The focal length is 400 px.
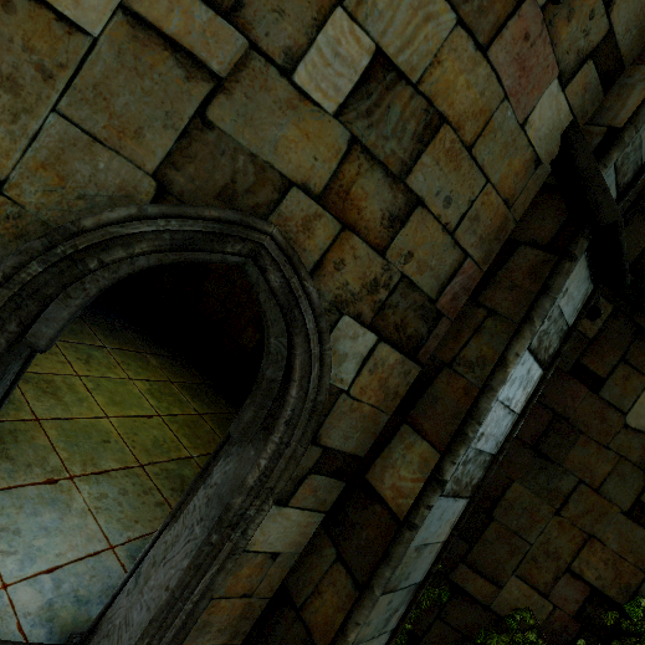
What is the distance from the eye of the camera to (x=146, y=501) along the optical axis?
18.3ft

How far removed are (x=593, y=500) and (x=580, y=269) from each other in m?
3.05

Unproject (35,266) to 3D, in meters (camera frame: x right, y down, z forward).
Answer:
(-1.38, -0.27, 1.89)

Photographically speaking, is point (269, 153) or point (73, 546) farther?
point (73, 546)

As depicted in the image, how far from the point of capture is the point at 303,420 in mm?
2584

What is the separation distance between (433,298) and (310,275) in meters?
1.03

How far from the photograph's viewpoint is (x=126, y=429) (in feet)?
21.8

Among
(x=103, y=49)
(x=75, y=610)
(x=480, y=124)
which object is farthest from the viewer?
(x=75, y=610)

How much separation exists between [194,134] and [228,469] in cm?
217

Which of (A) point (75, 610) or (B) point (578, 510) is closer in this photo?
(A) point (75, 610)

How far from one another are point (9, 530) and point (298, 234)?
4.47 meters

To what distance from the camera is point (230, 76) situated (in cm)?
198

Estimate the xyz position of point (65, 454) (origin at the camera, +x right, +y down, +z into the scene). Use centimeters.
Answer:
(-350, 179, 540)

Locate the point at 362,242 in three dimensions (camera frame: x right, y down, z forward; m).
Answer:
(0.24, -0.49, 2.42)

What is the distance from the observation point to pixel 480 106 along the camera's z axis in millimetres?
2464

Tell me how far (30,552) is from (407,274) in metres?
4.63

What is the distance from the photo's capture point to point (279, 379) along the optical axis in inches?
107

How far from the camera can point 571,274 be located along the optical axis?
9.00 feet

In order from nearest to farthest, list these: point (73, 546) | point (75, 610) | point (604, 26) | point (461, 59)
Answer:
point (461, 59) < point (604, 26) < point (75, 610) < point (73, 546)

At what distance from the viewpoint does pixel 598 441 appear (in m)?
4.42

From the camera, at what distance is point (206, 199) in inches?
81.4

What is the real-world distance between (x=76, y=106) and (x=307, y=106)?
1.13 metres
